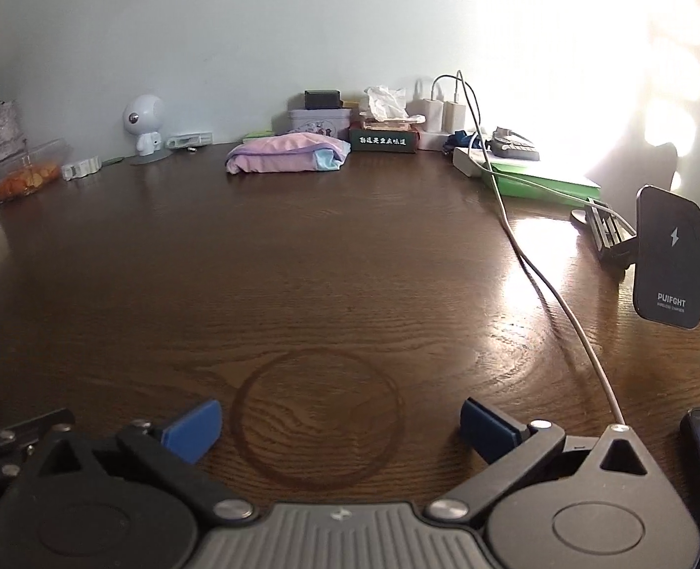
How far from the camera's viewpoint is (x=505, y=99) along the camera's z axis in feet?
1.901

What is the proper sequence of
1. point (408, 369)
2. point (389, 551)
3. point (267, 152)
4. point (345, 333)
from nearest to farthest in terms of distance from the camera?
point (389, 551)
point (408, 369)
point (345, 333)
point (267, 152)

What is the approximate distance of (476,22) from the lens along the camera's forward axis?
1.659 feet

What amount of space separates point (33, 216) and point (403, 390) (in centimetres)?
60.4

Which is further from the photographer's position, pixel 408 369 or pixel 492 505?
pixel 408 369

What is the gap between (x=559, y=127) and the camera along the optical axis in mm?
588

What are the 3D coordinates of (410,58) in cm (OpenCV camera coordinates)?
(10.9, -40.6, 56.2)

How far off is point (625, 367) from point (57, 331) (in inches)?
14.79

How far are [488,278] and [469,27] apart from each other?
54.0 cm

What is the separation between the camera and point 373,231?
30.8 centimetres

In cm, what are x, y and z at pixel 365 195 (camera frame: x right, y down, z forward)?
(1.7, -9.3, 37.9)

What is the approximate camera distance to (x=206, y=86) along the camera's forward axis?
0.602m

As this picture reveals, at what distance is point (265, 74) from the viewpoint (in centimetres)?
59.2

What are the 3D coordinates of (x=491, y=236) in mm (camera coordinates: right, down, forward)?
(125, -44, 307)

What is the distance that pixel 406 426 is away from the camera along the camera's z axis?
0.150 m

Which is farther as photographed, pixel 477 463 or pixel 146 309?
pixel 146 309

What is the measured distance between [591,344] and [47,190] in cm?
86.3

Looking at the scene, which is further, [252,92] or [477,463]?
[252,92]

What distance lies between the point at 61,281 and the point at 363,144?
458 mm

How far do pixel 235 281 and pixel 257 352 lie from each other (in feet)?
0.241

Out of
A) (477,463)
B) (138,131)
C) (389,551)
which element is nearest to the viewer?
(389,551)

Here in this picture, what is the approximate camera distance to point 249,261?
26.7cm

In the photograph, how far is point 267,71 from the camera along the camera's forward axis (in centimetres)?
58.9
